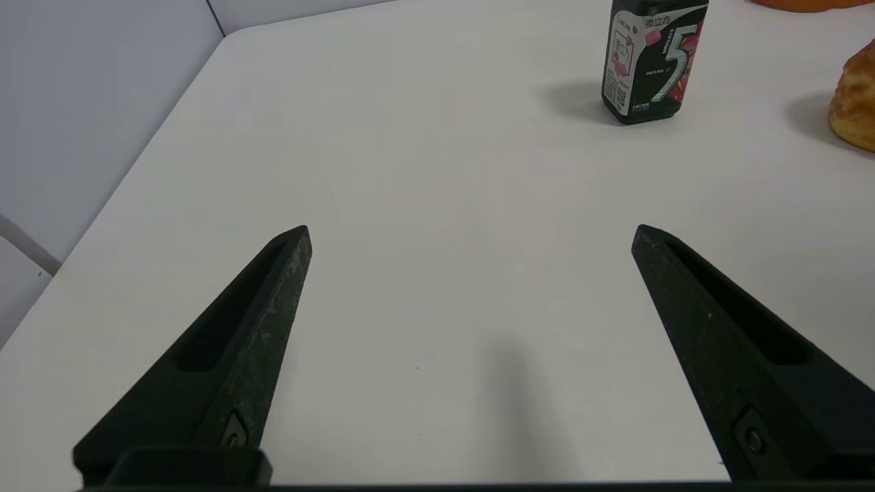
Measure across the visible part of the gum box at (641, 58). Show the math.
Real size ≈ 5.1 cm
Edges: (606, 54), (691, 65)
Size in pixels = √((691 - 606)² + (65 - 54)²) = 86 px
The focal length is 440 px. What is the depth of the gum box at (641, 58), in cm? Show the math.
Distance = focal length · real size / size in pixels = 440 · 5.1 / 86 = 26.1 cm
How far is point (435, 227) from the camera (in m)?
0.252
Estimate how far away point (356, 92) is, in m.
0.389
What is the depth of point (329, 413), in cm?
18.3
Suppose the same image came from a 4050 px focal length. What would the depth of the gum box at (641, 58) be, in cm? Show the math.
Distance = focal length · real size / size in pixels = 4050 · 5.1 / 86 = 240.2 cm
